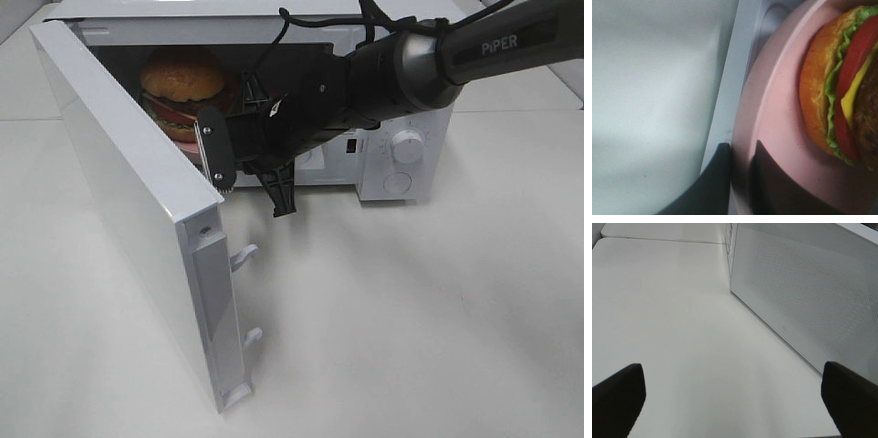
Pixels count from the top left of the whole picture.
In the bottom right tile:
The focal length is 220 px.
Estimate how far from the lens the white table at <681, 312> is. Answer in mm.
475
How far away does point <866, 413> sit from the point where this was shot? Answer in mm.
86
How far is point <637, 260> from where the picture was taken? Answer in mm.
575
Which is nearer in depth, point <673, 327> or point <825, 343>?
point <825, 343>
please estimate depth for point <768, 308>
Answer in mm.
449
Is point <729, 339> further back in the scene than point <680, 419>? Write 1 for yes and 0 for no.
1
